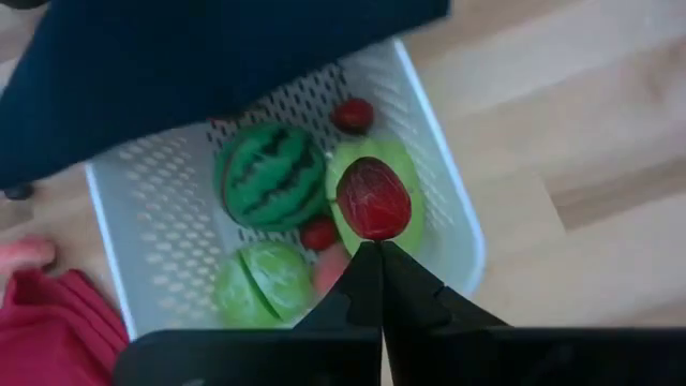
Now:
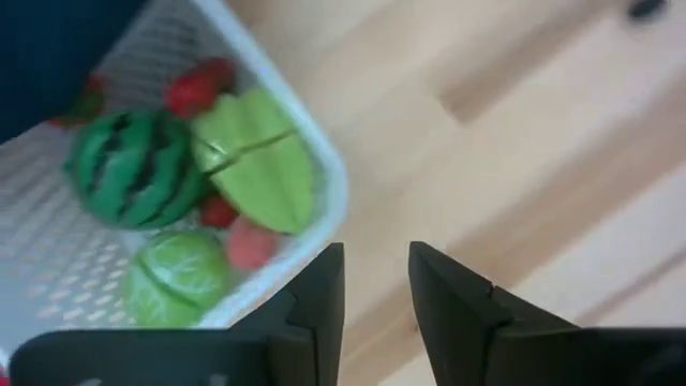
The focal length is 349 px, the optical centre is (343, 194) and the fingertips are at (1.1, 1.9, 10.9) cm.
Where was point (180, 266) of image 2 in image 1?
[277, 277]
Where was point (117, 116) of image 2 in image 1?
[278, 127]
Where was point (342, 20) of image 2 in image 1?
[474, 103]
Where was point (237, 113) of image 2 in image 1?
[374, 155]
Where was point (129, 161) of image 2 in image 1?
[278, 168]
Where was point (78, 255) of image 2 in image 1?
[186, 233]
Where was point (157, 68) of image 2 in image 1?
[310, 95]
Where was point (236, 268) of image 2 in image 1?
[318, 294]
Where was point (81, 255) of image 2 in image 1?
[188, 234]
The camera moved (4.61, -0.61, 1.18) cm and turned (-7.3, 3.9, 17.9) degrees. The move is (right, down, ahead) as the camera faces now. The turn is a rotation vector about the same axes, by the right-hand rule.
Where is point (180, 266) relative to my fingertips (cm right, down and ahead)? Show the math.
In image 1: (277, 277)
Lens distortion: small
Without the rotation = (277, 277) rotated by (7.3, -3.9, -17.9) degrees = (276, 252)
Shift in x = 276 - 180 = 96 px
Pixels from centre = 276 - 343 = -67 px
Depth = (focal length * move right - pixels from centre * move ahead) / shift = (349 * 4.61 - (-67) * 1.18) / 96 = (1608.89 - (-79.06)) / 96 = 1687.95 / 96 = 17.6 cm
Right of the camera = (x - centre x) * depth / focal length = (180 - 343) * 17.6 / 349 = -8.2 cm
Down from the camera = (y - centre y) * depth / focal length = (266 - 194) * 17.6 / 349 = 3.6 cm
Offset = (right, down, depth) - fingertips = (-8.2, 3.6, 17.6) - (1.1, 1.9, 10.9) = (-9.3, 1.7, 6.7) cm
Would the fingertips close on that exact spot? no
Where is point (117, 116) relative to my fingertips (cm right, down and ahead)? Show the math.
In image 1: (278, 127)
Lens distortion: small
Without the rotation = (278, 127) rotated by (7.3, -3.9, -17.9) degrees = (226, 107)
Shift in x = 226 - 117 = 109 px
Pixels from centre = 226 - 343 = -117 px
Depth = (focal length * move right - pixels from centre * move ahead) / shift = (349 * 4.61 - (-117) * 1.18) / 109 = (1608.89 - (-138.06)) / 109 = 1746.95 / 109 = 16.0 cm
Right of the camera ~ -10.5 cm
Down from the camera ~ -3.7 cm
Offset = (right, down, depth) - fingertips = (-10.5, -3.7, 16.0) - (1.1, 1.9, 10.9) = (-11.6, -5.6, 5.1) cm
Would the fingertips close on that exact spot? no
